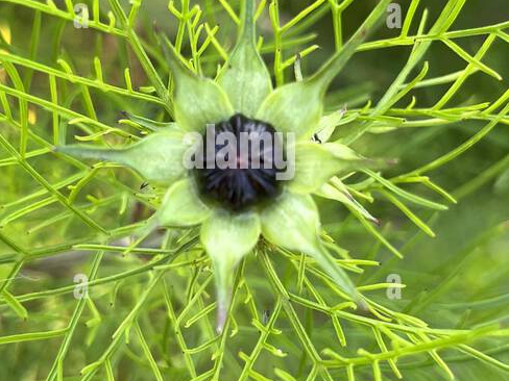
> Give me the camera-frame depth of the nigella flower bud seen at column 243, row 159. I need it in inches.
I'd say 4.9 inches.
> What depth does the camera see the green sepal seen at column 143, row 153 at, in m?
Roughly 0.125 metres from the viewpoint.
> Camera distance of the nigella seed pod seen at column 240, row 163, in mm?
About 123 millimetres from the camera.
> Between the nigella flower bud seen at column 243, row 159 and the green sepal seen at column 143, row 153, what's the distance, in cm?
It's about 1.0 centimetres.
